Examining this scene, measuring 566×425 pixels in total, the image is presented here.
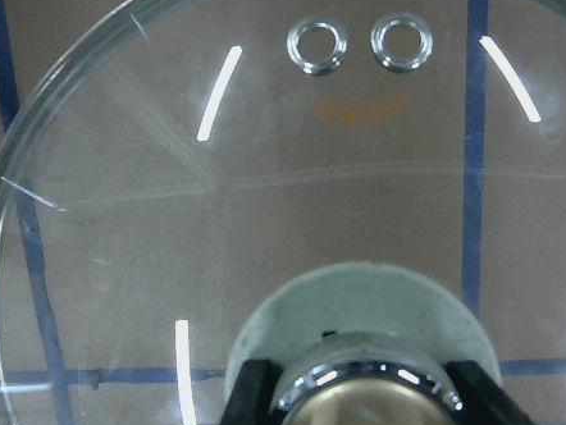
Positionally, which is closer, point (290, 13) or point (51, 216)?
point (290, 13)

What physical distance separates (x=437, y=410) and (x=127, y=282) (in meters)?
0.246

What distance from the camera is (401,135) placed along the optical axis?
1.010ft

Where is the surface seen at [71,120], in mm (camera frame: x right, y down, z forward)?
(-110, -48, 313)

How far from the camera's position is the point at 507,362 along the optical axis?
33.6cm

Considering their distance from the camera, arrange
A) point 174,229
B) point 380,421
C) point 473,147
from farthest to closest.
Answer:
point 174,229 > point 473,147 > point 380,421

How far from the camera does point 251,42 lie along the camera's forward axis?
290 millimetres

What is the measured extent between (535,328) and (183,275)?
0.651 feet

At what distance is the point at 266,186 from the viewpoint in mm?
317

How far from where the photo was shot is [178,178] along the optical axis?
32.1cm

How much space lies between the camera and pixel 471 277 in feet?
1.055

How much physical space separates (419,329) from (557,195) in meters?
0.194

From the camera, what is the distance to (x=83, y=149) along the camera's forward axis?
0.318 m

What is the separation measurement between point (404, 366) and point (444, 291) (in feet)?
0.104

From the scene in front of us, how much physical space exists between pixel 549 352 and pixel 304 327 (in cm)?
23.1

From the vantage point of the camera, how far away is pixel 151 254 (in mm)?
339

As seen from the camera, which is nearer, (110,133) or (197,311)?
(110,133)

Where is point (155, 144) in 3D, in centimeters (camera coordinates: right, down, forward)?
(-6.6, -3.6, 31.3)

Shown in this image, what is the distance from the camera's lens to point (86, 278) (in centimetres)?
34.8

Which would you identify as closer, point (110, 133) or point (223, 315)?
point (110, 133)

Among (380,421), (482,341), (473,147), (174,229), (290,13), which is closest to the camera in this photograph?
(380,421)

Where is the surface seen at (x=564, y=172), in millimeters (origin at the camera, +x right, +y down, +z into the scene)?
(149, -21, 307)

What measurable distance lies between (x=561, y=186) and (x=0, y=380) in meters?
0.272
